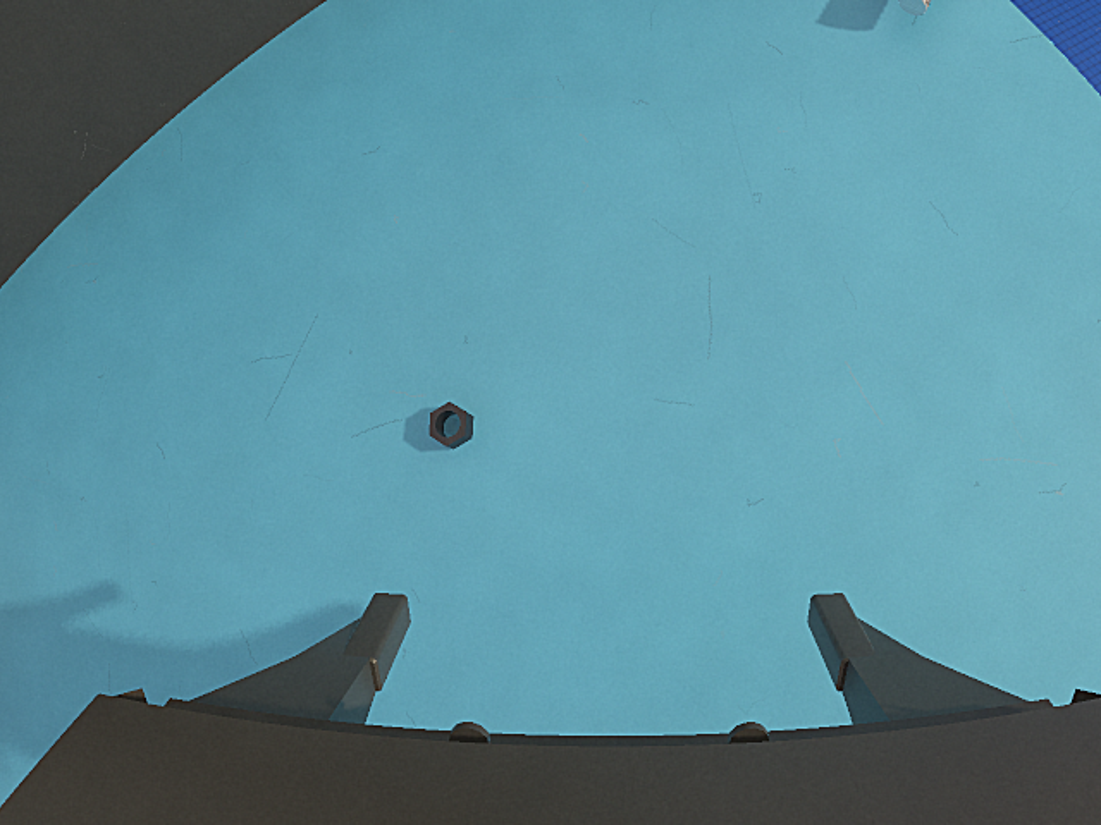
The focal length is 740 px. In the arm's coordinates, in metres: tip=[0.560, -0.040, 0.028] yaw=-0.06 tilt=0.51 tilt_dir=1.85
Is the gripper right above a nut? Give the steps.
Nut: pixel (439, 421)
Going straight down, the gripper lands at: (659, 591)
Offset right in the image ≈ -0.071 m
Offset up in the image ≈ 0.055 m
Image right, in the arm's axes = (cos(yaw), sin(yaw)) = (cos(-0.06), sin(-0.06)) = (0.998, -0.060)
Image up, in the arm's axes = (-sin(yaw), cos(yaw)) = (0.060, 0.998)
Move = offset right × image right + offset up × image up = -0.071 × (0.998, -0.060) + 0.055 × (0.060, 0.998) = (-0.068, 0.059) m
Goal = tip + move = (0.560, -0.040) + (-0.068, 0.059) = (0.492, 0.019) m
Distance to move = √((-0.068)² + 0.059²) = 0.090 m
Lined up (within 0.02 m)? 0.090 ≥ 0.02, so no
